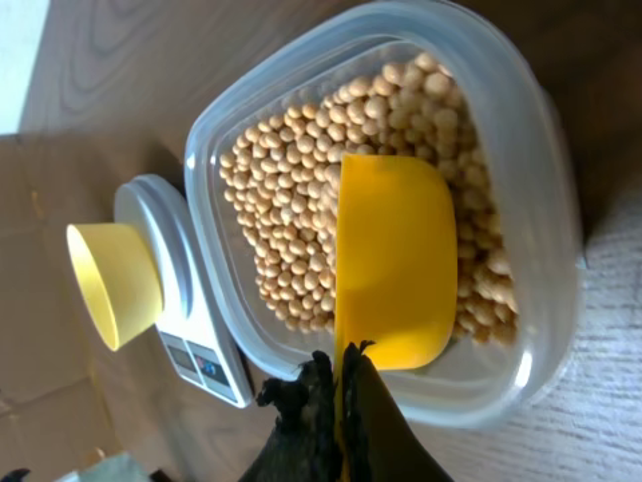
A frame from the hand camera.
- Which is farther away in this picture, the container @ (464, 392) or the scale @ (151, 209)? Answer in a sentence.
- The scale is farther.
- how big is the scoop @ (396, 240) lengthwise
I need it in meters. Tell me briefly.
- About 0.058 m.
